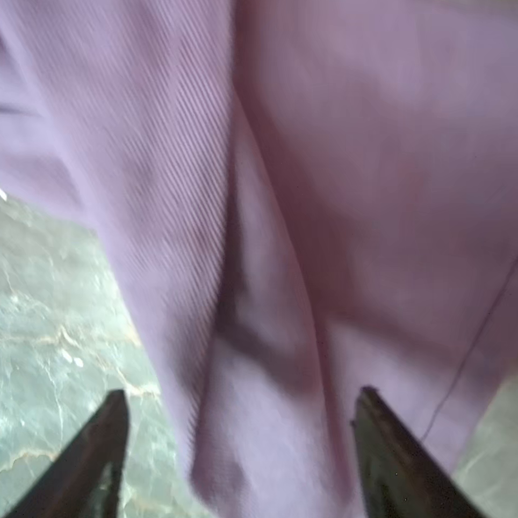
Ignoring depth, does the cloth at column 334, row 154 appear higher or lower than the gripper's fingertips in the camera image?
In the camera image, the cloth at column 334, row 154 appears higher than the gripper's fingertips.

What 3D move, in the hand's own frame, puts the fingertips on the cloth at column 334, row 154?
Shift 0.037m right, 0.043m up and 0.074m forward.

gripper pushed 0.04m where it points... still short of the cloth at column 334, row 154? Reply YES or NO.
YES

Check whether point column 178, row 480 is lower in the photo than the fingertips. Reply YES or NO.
YES.

